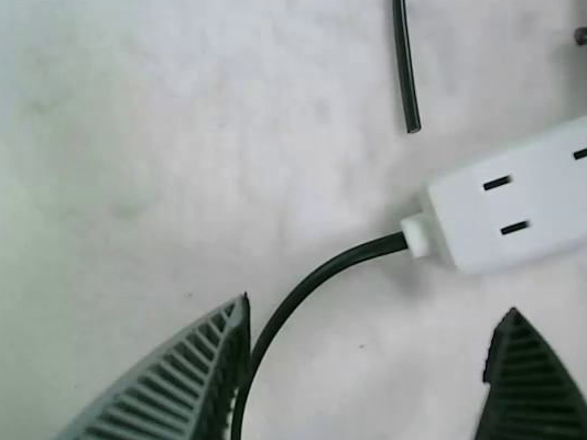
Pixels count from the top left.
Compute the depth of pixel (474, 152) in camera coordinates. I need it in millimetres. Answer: 145
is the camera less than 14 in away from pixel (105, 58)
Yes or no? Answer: Yes.
